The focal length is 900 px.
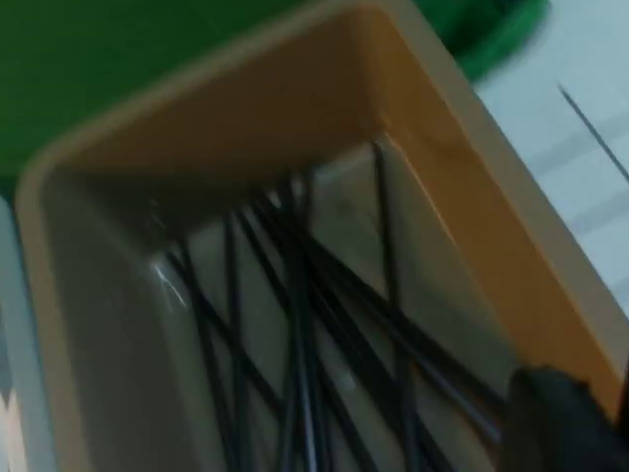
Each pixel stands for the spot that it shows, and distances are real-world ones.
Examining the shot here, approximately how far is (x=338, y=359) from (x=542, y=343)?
10.7cm

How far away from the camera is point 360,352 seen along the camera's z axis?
436mm

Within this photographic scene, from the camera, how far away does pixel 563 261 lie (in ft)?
1.099

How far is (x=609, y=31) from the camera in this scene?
0.485 m

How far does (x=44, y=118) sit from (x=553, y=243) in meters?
0.262

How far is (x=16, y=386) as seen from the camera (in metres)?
0.387

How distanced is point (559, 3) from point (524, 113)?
7.3cm

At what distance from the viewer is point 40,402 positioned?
37.7cm

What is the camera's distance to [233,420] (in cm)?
44.5

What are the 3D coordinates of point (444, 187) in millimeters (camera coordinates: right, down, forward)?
(62, -23, 432)

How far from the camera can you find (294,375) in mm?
440

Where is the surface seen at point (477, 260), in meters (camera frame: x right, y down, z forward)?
(0.075, 0.011, 0.423)

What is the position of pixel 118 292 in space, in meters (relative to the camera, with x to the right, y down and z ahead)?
(-0.098, 0.028, 0.450)

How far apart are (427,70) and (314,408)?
0.165 m

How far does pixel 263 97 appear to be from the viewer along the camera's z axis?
446mm

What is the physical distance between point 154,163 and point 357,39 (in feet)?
0.392

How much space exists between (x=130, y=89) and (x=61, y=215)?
7.6 centimetres

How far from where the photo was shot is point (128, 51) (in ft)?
1.445
